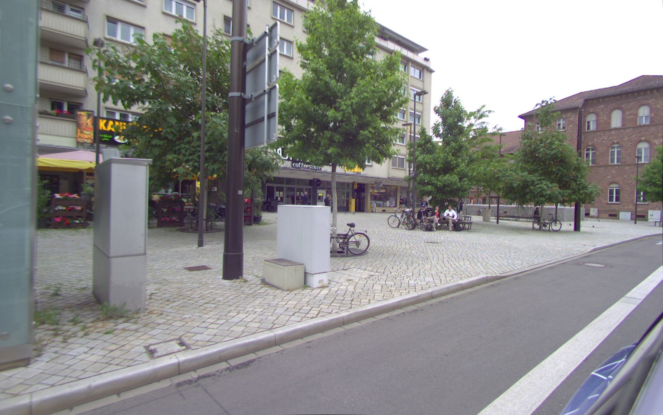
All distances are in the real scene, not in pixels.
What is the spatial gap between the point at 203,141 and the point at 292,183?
25.1 meters

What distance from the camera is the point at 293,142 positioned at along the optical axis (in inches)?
400

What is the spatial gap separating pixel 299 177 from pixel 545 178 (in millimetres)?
18939

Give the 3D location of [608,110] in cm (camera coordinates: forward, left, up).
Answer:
(4714, -3877, 1233)

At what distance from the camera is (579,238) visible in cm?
1585

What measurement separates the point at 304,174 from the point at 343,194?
9.28 m

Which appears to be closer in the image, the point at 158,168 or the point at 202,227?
the point at 202,227

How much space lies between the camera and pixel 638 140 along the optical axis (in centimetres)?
4467

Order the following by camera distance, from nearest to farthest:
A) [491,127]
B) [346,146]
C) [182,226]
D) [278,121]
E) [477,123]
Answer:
[278,121]
[346,146]
[182,226]
[477,123]
[491,127]

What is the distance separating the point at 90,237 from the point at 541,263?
13.3 metres

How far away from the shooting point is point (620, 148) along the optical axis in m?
46.5

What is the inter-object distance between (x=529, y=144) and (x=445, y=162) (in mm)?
7684

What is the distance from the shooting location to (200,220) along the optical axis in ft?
33.1

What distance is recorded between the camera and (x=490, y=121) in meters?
25.5

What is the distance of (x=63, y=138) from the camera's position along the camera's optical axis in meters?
19.0

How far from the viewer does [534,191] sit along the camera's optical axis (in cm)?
2012

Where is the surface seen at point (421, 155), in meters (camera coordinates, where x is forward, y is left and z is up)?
(19.69, -5.43, 2.68)

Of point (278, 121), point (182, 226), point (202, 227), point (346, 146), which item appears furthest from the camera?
point (182, 226)

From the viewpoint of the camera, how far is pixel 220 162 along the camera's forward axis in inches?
475

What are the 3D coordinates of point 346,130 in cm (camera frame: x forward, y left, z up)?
(877, -51, 179)

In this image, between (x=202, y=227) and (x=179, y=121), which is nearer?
(x=202, y=227)

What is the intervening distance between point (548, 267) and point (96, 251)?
11.5 meters
